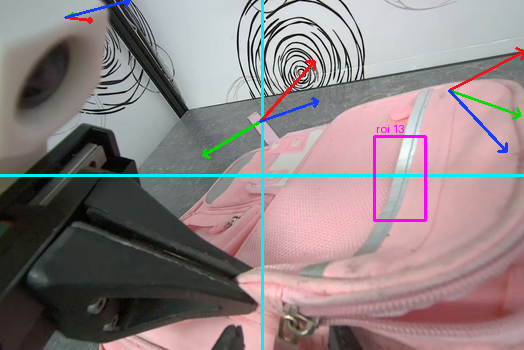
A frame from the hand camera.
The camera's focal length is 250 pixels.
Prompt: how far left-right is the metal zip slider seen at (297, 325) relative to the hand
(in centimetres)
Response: right by 0.6 cm

